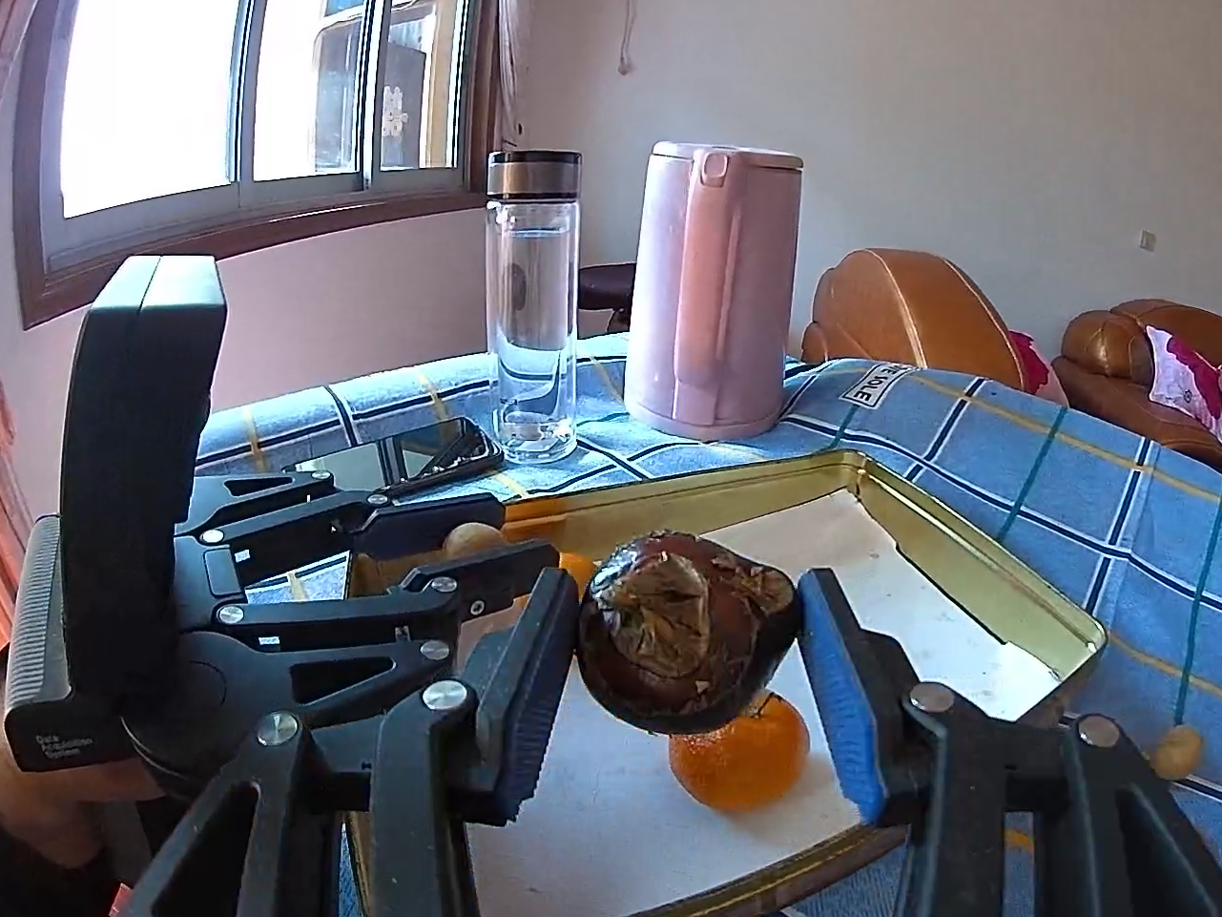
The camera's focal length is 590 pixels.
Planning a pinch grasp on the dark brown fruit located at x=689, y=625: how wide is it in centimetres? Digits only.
3.8
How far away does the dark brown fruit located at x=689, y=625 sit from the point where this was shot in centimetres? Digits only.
10.2
